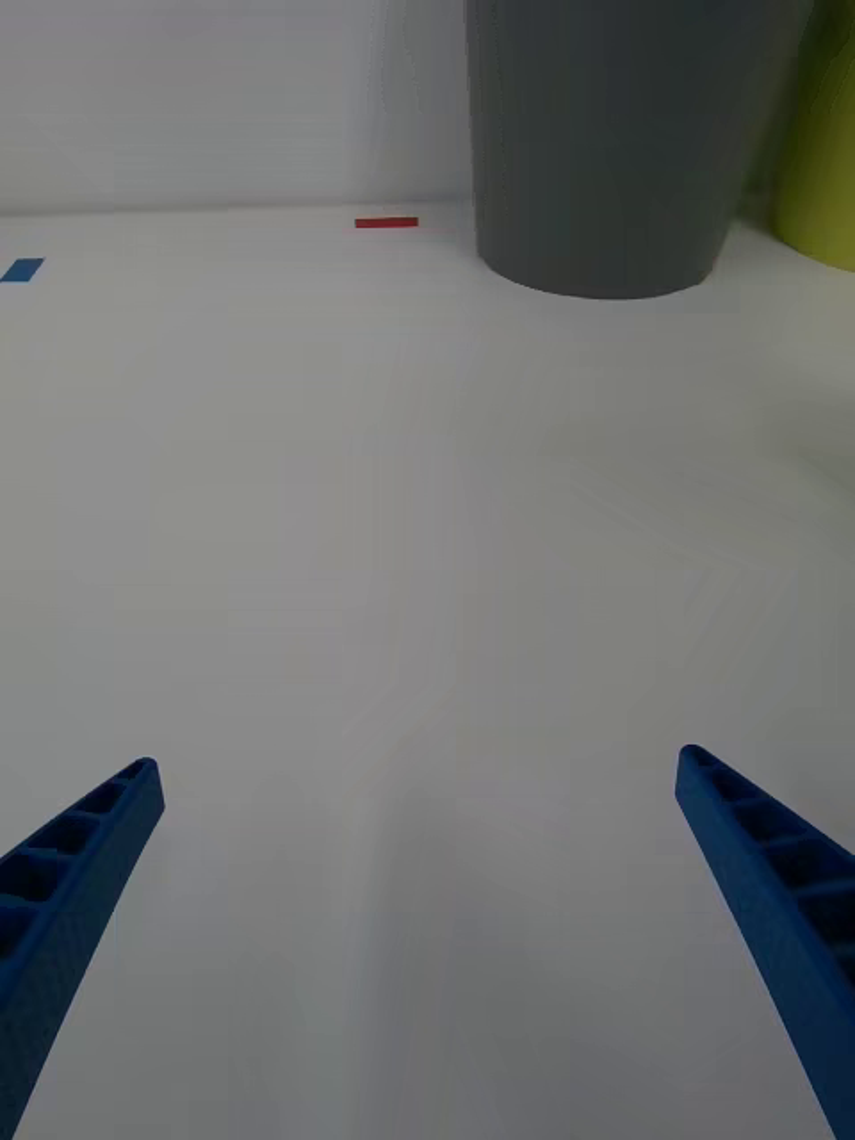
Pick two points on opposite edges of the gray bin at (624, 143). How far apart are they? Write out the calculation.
Real span ≈ 15.7 cm
Edge pixels: (472, 149), (759, 149)
Apparent span = 759 - 472 = 287 px
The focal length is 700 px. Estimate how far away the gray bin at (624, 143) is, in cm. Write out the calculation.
Depth = focal length × real span / apparent span = 700 × 15.7 / 287 = 38.3 cm
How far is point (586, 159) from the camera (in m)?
0.359
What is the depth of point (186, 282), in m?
0.433
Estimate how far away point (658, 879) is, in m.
0.176
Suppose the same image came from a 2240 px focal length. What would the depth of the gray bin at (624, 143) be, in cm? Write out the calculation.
Depth = focal length × real span / apparent span = 2240 × 15.7 / 287 = 122.5 cm
